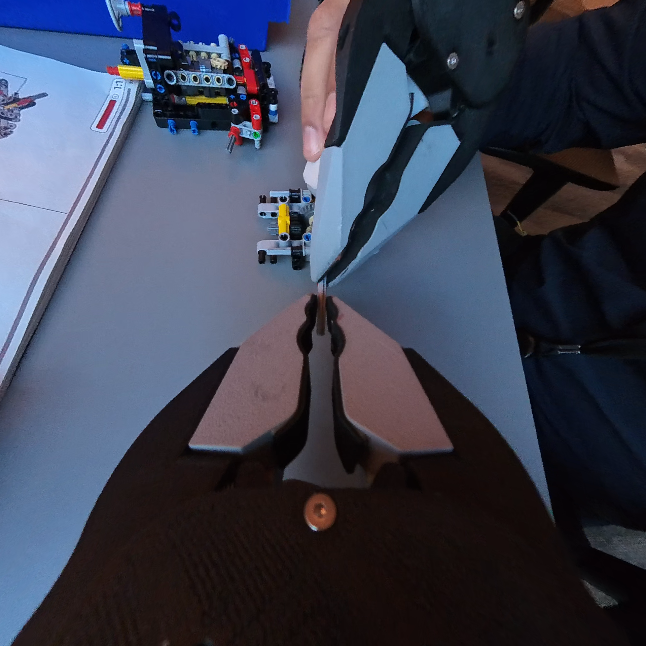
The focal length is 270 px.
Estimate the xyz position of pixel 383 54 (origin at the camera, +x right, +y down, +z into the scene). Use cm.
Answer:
(2.4, -10.8, 10.9)

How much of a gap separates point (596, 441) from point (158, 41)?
462 mm

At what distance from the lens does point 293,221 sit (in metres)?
0.193

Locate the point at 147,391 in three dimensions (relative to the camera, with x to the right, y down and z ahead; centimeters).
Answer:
(-9.9, 3.9, 15.3)

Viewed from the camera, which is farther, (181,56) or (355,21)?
(181,56)

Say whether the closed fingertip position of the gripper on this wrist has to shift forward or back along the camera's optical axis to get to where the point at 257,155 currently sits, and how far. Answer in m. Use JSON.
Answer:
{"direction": "forward", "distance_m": 0.074}

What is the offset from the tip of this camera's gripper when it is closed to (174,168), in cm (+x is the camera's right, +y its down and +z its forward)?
(-11.2, -10.2, 5.3)

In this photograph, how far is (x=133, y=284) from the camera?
0.170m

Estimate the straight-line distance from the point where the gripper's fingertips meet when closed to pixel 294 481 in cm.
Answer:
10.7

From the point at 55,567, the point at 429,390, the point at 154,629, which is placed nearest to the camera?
the point at 154,629

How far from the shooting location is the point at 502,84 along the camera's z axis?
0.445 ft

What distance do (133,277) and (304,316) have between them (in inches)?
5.11

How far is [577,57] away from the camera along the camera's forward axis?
9.42 inches

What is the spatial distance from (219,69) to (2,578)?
1.053ft

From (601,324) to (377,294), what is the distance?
0.649ft

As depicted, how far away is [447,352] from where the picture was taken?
20.8 cm

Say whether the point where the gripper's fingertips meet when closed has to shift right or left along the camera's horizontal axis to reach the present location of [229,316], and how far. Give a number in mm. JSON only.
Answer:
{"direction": "left", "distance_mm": 61}

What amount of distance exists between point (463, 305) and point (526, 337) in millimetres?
105

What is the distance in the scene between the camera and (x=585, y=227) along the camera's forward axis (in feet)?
0.900

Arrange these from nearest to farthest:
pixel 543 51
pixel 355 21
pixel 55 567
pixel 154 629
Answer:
pixel 154 629, pixel 355 21, pixel 55 567, pixel 543 51

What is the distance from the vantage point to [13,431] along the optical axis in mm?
134

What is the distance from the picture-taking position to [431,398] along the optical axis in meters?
0.077

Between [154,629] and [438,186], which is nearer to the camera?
[154,629]

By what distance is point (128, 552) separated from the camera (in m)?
0.045

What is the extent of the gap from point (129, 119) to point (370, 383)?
26.6 cm

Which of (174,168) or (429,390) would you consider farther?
(174,168)

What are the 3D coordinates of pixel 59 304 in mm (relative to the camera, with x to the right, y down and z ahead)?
(-153, -11, 157)
